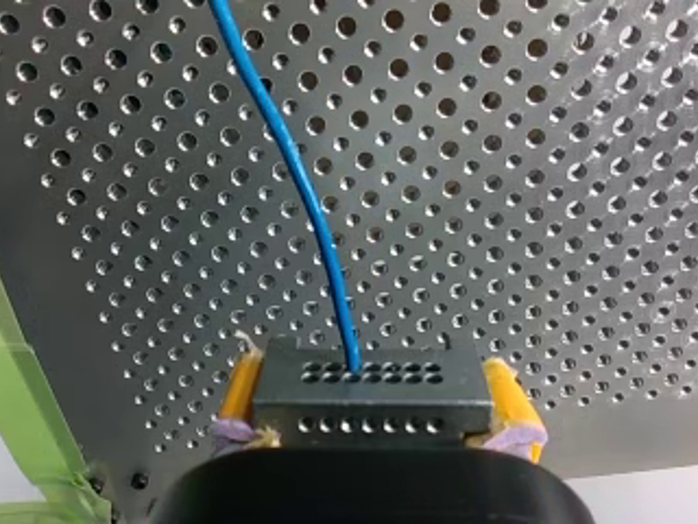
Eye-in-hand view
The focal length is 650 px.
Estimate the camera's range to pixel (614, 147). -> 301 mm
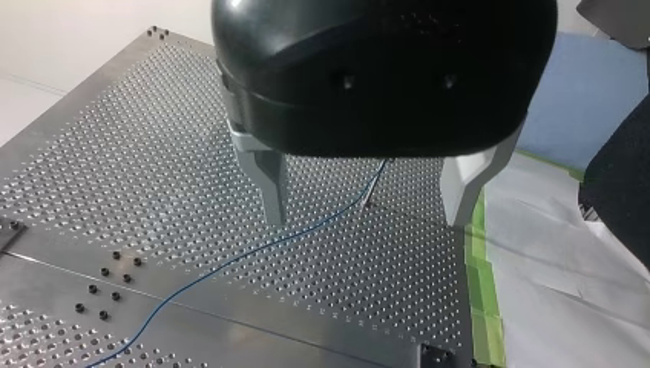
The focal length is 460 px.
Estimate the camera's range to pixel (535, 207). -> 1043 mm
